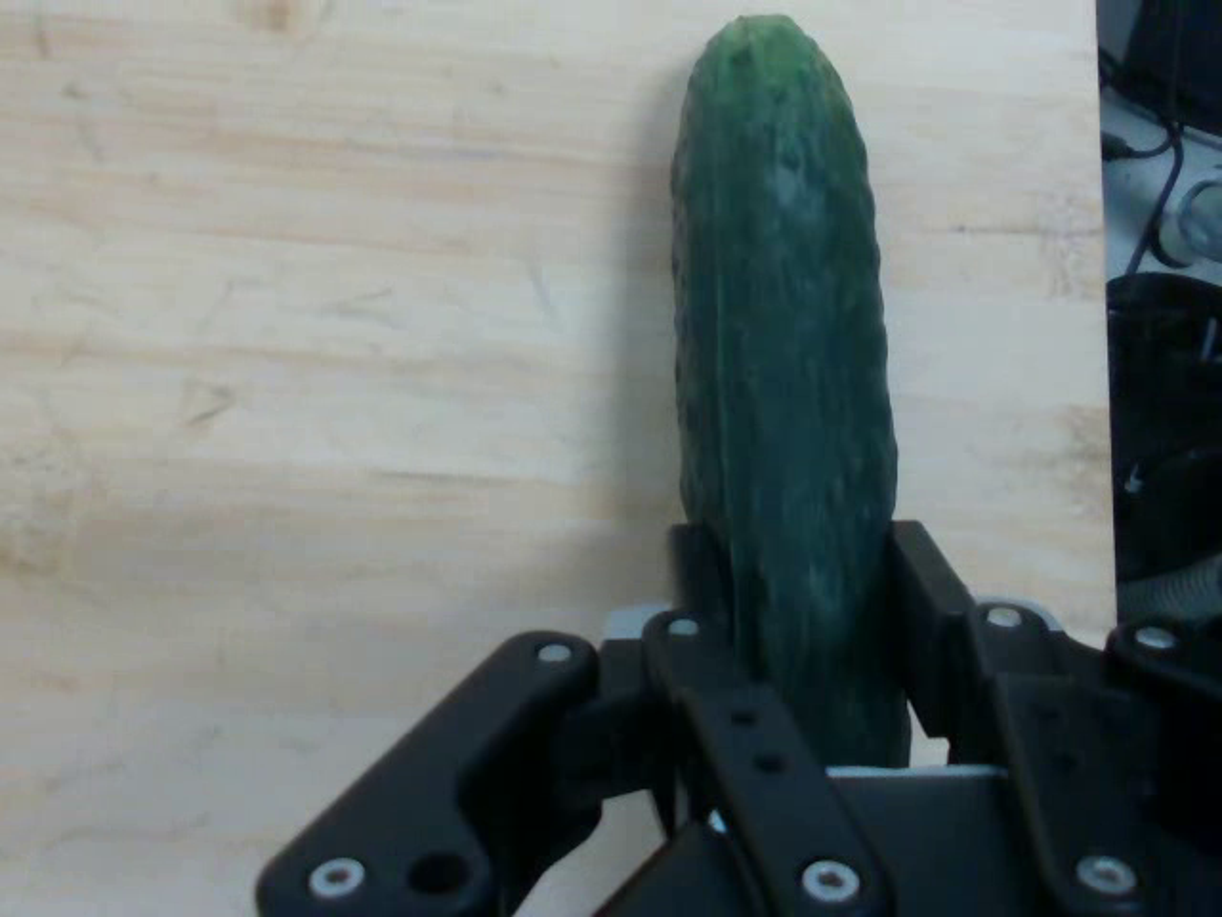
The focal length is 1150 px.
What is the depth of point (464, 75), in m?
0.258
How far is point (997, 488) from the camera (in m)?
0.248
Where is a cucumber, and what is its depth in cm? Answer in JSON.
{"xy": [787, 438], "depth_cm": 18.7}
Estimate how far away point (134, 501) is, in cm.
23.2
